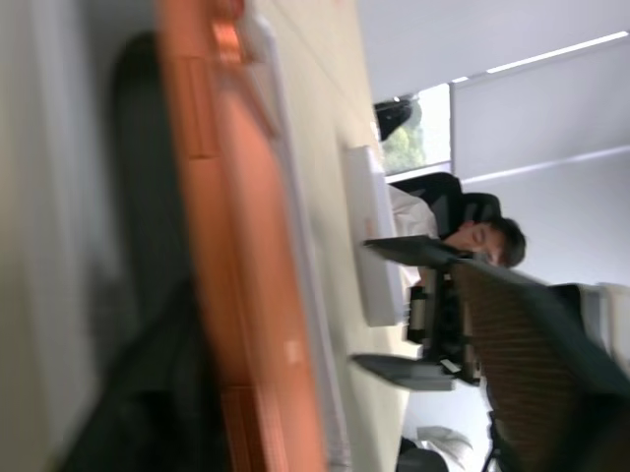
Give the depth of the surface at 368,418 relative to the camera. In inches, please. 12.5
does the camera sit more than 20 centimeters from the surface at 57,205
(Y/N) N
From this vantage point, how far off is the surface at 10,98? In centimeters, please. 7.7
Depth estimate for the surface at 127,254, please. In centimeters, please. 9.3
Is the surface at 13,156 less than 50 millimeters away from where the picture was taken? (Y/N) N
